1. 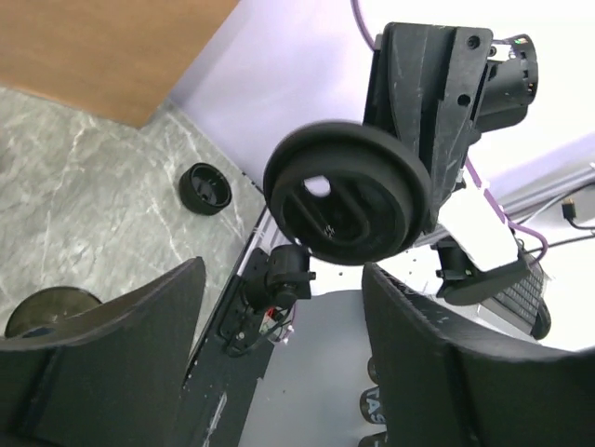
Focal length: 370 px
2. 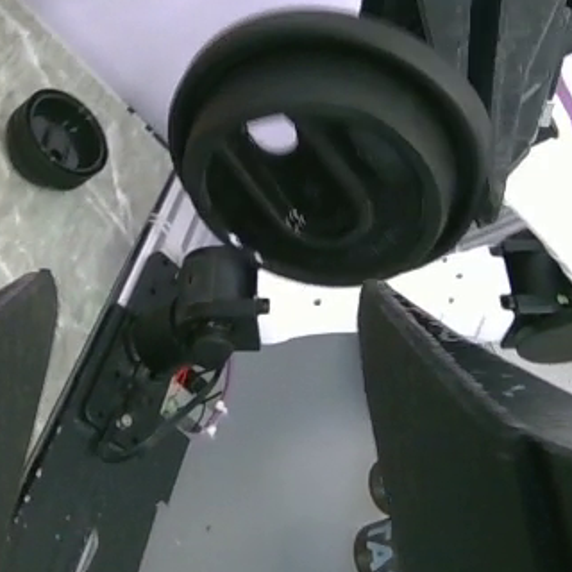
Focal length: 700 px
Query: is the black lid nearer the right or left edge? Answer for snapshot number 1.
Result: Left
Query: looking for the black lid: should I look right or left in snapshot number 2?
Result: Left
